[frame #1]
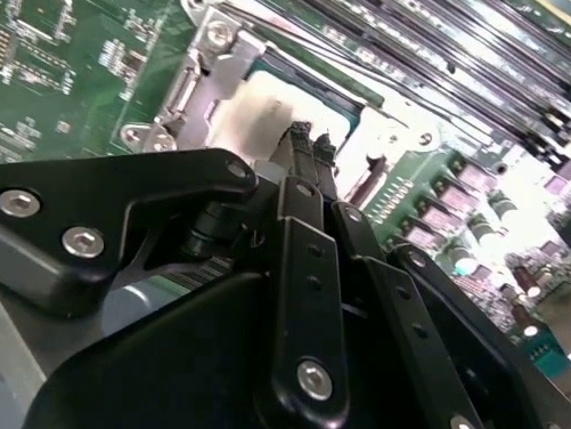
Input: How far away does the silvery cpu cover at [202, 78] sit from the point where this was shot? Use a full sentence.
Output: Looking through the camera, the silvery cpu cover at [202, 78] is about 0.151m away.
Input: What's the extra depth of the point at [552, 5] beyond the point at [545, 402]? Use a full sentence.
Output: Depth-wise, the point at [552, 5] exceeds the point at [545, 402] by 0.051m.
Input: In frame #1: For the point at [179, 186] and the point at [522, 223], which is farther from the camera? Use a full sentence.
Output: Between the point at [179, 186] and the point at [522, 223], the more distant from the lens is the point at [522, 223].
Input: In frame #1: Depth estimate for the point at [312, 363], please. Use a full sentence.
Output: The camera is separated from the point at [312, 363] by 0.067m.
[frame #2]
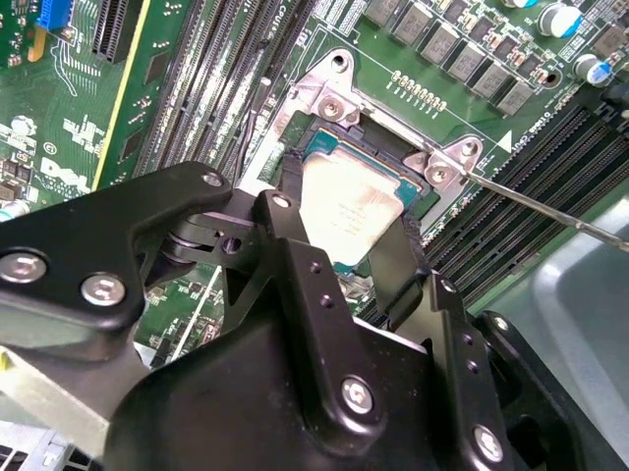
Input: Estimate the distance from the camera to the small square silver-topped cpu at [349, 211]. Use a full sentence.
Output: The distance from the camera to the small square silver-topped cpu at [349, 211] is 0.153m.
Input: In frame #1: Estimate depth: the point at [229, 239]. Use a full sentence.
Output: The camera is separated from the point at [229, 239] by 0.110m.
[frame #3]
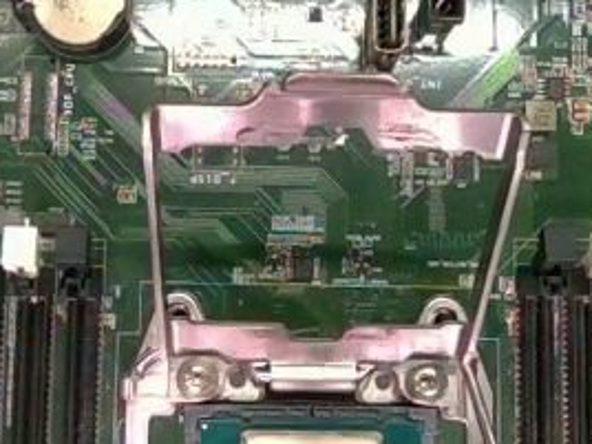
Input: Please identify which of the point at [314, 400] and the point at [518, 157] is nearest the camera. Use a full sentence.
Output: The point at [314, 400] and the point at [518, 157] differ in depth, and the closer of them is the point at [518, 157].
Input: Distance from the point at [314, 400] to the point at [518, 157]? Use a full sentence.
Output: The point at [518, 157] and the point at [314, 400] sit about 0.068m from each other.
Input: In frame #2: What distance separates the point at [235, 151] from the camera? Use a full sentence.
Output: In camera coordinates, the point at [235, 151] has a depth of 0.148m.
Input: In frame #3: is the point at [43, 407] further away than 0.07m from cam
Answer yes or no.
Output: yes
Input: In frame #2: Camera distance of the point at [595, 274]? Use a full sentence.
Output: The point at [595, 274] sits 0.151m from the camera.
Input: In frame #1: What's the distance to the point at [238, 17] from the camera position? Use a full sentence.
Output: The picture puts the point at [238, 17] at a depth of 0.144m.
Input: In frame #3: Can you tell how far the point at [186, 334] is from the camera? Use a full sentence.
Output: Looking through the camera, the point at [186, 334] is about 0.173m away.
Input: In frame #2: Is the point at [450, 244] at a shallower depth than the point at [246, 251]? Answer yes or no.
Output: no
